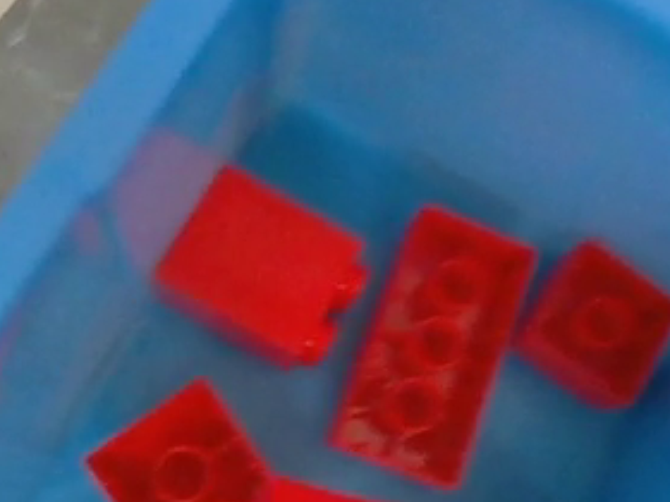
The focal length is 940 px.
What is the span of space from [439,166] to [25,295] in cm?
13.4

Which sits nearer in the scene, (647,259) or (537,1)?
(537,1)

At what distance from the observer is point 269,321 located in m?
0.218

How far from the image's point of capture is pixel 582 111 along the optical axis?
0.639ft

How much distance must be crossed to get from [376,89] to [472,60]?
36 millimetres

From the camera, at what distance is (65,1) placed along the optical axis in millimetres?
266

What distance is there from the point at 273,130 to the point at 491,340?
8.2 centimetres

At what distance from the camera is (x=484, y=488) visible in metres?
0.247

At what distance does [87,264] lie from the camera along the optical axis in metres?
0.163

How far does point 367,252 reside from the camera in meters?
0.256

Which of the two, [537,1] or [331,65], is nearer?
[537,1]

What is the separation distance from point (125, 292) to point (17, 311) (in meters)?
0.063

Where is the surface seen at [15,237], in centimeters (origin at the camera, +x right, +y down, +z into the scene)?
(-4.6, -0.2, 13.8)

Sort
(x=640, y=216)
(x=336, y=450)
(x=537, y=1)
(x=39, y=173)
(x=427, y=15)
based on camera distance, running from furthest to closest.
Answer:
(x=336, y=450) > (x=640, y=216) > (x=427, y=15) > (x=537, y=1) > (x=39, y=173)

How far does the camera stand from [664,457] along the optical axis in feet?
0.733

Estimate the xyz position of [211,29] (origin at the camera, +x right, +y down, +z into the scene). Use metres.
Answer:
(-0.020, -0.036, 0.152)

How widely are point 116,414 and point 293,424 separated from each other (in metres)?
0.044

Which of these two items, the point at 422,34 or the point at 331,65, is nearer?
the point at 422,34

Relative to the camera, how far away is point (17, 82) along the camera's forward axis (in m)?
0.258

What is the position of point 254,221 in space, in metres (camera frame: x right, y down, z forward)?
(-0.019, -0.007, 0.223)

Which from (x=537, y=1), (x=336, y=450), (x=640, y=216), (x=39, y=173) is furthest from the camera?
(x=336, y=450)

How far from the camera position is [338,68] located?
23.1 cm

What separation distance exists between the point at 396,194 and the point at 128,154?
0.412 feet
